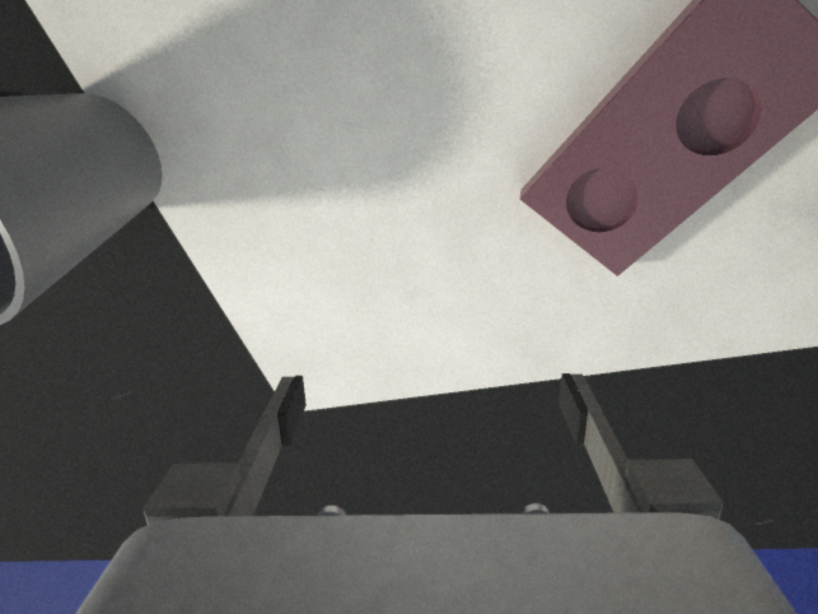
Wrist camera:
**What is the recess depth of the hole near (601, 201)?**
about 0.4 cm

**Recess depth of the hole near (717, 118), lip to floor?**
about 0.5 cm

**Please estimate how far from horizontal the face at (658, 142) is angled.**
about 0°

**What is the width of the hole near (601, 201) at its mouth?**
about 2.4 cm

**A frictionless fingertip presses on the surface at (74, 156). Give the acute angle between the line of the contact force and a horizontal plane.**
about 8°

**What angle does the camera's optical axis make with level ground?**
about 53°

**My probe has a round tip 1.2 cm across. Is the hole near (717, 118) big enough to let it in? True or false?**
true

